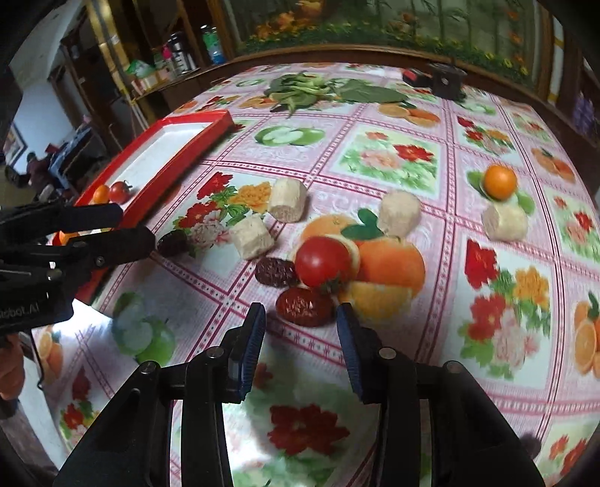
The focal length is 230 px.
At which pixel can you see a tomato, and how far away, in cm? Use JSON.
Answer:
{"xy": [324, 261], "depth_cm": 11.8}

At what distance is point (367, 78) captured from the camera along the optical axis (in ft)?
1.149

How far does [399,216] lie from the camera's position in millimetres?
134

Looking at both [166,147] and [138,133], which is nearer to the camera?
[166,147]

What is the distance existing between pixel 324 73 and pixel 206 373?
533 mm

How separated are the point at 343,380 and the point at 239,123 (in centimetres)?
33.7

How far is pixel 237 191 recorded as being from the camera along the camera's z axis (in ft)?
0.661

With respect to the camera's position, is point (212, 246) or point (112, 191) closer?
point (212, 246)

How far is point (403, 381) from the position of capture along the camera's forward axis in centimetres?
6.0

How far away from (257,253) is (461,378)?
131mm

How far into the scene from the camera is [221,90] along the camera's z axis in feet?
1.442

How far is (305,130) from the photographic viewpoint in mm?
243

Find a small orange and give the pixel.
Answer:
[500,181]

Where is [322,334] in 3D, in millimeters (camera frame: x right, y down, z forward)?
(14, 47, 123)

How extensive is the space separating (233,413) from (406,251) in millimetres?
148

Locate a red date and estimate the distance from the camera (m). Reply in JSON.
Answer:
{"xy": [304, 307], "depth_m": 0.118}

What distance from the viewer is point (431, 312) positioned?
0.117 m

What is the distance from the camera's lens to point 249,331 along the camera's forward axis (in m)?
0.093

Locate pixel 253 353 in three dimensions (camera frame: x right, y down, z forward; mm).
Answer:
(-18, 43, 88)

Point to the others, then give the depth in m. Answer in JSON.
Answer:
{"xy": [251, 237], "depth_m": 0.142}

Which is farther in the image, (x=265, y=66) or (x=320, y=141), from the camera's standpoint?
(x=265, y=66)
